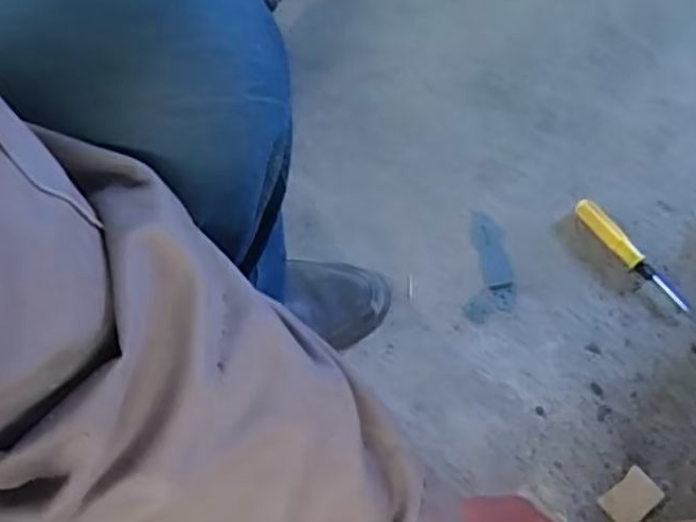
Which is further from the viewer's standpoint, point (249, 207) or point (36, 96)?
point (249, 207)

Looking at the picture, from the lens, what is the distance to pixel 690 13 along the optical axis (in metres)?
0.930

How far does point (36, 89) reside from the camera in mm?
274

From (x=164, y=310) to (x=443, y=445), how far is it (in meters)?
0.476

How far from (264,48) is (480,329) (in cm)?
50.1

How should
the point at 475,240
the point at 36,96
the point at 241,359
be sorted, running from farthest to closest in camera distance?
the point at 475,240 → the point at 241,359 → the point at 36,96

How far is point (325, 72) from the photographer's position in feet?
2.976

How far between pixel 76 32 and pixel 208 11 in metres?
0.052

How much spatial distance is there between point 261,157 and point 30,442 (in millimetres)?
152

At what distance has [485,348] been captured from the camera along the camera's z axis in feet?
2.424

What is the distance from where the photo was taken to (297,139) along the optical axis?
2.833ft

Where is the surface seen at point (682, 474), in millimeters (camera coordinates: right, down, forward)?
(319, 204, 674)

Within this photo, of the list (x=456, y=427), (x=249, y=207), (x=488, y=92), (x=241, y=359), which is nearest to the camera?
(x=241, y=359)

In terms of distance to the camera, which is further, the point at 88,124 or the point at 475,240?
the point at 475,240

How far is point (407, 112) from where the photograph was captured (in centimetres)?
87.8

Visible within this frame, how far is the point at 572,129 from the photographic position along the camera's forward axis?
855mm

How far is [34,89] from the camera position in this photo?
0.274m

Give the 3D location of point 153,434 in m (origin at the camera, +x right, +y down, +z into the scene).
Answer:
(-0.079, 0.070, 0.290)

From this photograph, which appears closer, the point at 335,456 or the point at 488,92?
the point at 335,456

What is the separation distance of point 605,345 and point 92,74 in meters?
0.607

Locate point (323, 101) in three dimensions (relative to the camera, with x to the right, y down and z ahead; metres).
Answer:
(-0.031, -0.202, 0.890)

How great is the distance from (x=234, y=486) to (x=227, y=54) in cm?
19.0

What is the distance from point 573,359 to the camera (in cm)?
72.9
